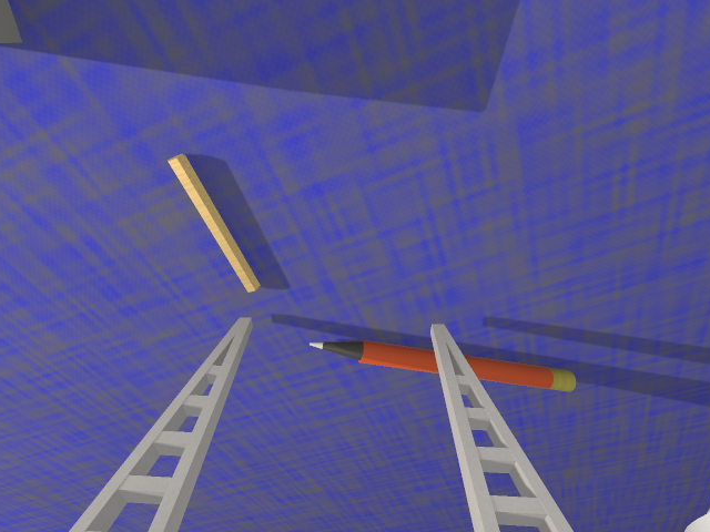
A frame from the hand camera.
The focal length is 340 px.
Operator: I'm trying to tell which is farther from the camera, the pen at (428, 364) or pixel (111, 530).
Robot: pixel (111, 530)
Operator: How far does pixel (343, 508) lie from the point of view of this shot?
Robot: 0.243 metres
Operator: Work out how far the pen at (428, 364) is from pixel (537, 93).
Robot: 0.104 metres
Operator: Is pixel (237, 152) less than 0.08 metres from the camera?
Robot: no
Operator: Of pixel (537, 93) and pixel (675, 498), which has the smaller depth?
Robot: pixel (537, 93)
